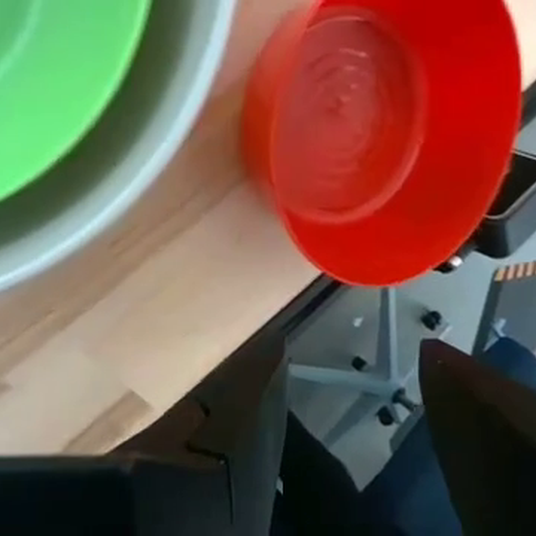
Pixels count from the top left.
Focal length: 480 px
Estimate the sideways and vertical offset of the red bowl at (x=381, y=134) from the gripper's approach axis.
0.9 inches to the right, 1.6 inches up.
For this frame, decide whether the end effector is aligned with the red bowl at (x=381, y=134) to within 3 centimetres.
No.
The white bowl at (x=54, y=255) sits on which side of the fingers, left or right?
Left.
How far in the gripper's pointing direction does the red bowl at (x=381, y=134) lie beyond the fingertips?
5.3 inches.
